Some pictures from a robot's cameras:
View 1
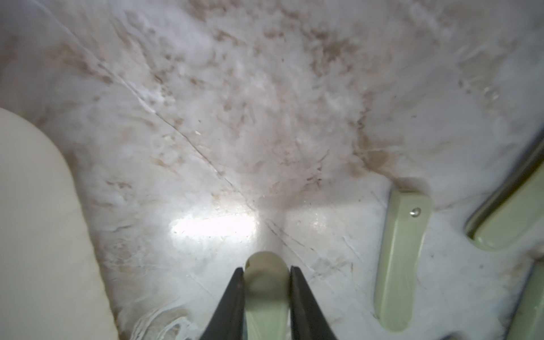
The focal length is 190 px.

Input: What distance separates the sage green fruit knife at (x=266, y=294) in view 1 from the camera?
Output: ~0.085 metres.
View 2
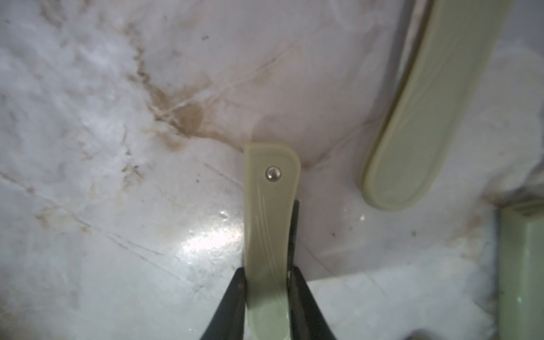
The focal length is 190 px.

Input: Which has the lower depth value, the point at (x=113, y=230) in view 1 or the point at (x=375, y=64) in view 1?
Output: The point at (x=375, y=64) in view 1.
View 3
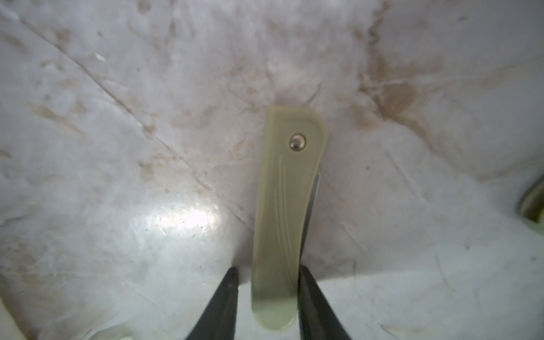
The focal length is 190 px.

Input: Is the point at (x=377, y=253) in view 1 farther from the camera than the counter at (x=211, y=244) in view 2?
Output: Yep.
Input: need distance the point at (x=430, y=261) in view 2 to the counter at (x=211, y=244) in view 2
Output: ~0.104 metres.
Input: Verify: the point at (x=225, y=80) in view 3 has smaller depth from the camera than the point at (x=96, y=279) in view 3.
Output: Yep.
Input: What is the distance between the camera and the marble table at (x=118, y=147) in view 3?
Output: ~0.076 metres.
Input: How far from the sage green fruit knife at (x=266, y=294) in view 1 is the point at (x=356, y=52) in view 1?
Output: ~0.117 metres.
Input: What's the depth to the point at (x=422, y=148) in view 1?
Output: ~0.108 metres.
